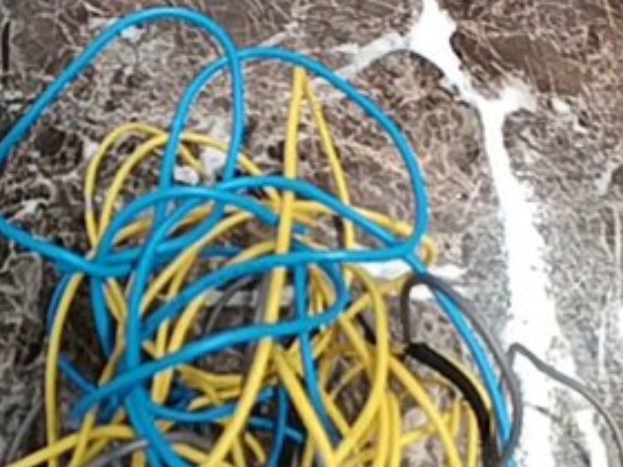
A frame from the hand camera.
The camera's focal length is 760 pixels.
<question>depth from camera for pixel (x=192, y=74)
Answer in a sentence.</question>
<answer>Pixel (x=192, y=74) sits about 19.2 cm away.</answer>
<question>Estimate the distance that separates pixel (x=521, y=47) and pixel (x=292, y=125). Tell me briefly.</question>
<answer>Around 7.0 cm, point to point.</answer>
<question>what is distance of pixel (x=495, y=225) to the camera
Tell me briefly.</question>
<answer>Estimated at 18.2 cm.</answer>
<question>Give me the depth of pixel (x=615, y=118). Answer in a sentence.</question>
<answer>I'd estimate 19.6 cm.</answer>
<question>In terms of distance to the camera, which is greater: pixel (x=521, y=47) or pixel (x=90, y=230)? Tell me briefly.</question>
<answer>Pixel (x=521, y=47).</answer>
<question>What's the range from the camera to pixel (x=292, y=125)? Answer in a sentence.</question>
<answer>Its depth is about 18.3 cm.</answer>
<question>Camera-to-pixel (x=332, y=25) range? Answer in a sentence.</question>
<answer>Pixel (x=332, y=25) sits about 20.0 cm away.</answer>
